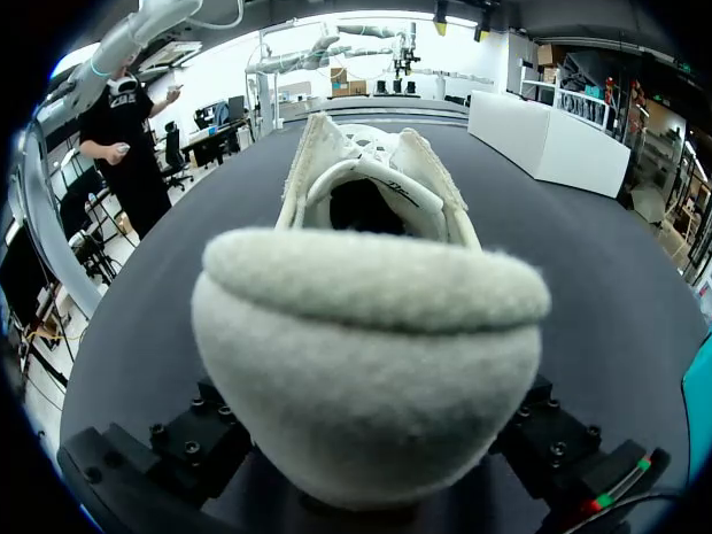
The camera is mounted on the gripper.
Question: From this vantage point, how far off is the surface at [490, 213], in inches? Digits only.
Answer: 9.6

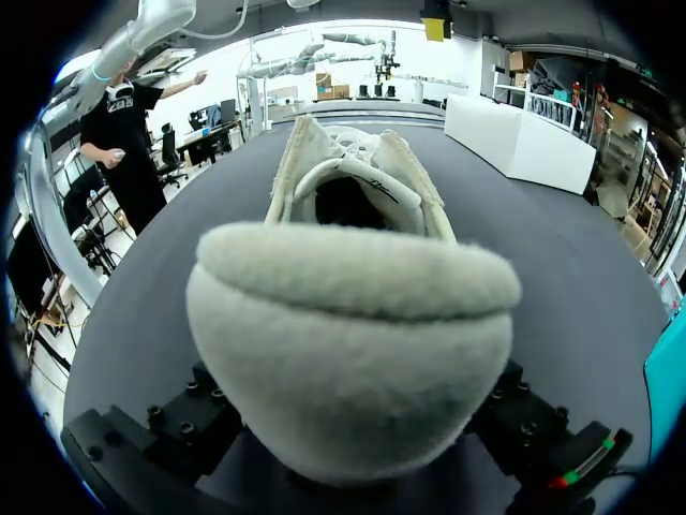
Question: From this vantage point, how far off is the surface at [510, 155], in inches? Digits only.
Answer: 12.7

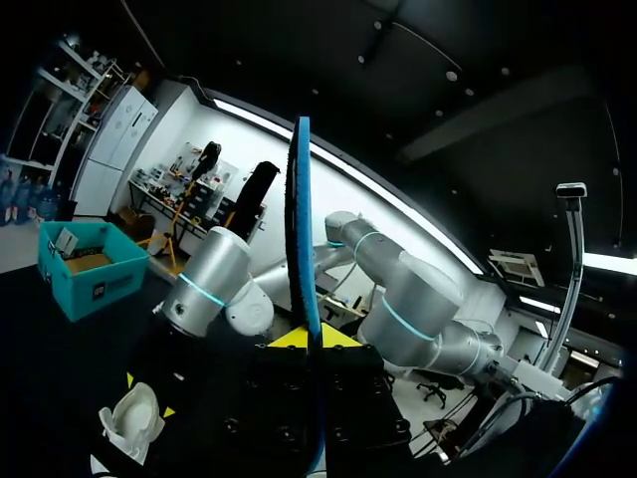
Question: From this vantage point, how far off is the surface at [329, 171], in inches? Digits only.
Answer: 130.1

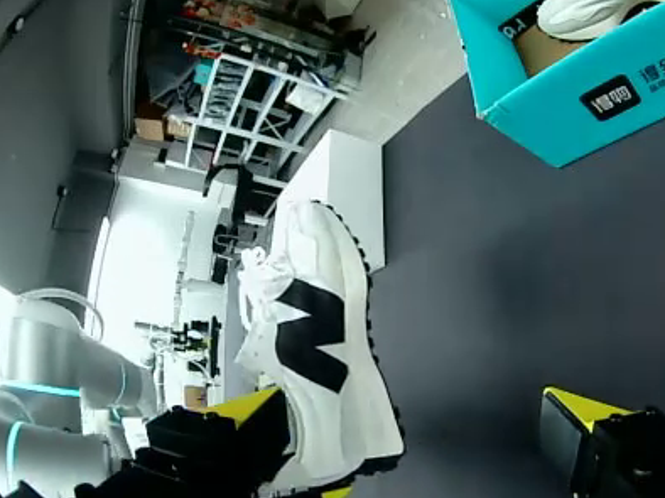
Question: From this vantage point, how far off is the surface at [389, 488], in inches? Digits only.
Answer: 22.6

